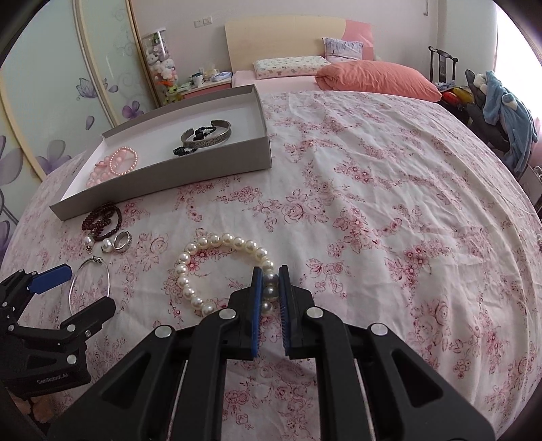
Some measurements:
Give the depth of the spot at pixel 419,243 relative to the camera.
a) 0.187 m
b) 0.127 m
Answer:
b) 0.127 m
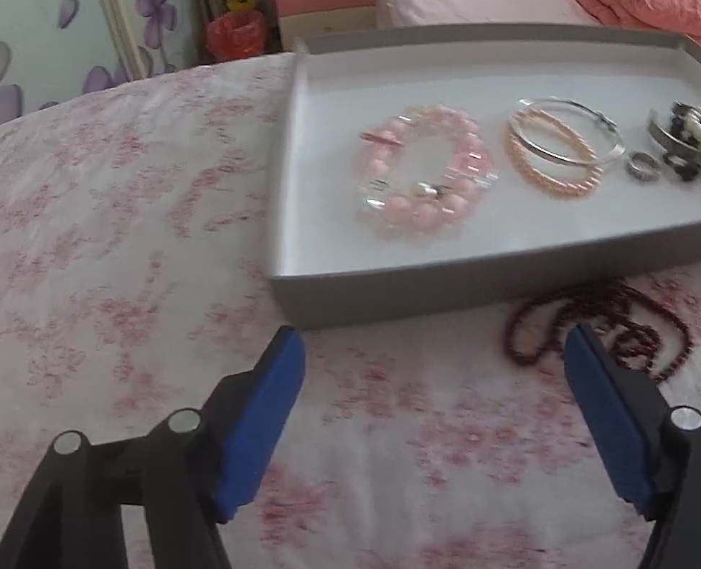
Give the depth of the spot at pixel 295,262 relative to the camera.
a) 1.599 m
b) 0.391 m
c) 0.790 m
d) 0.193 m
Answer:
d) 0.193 m
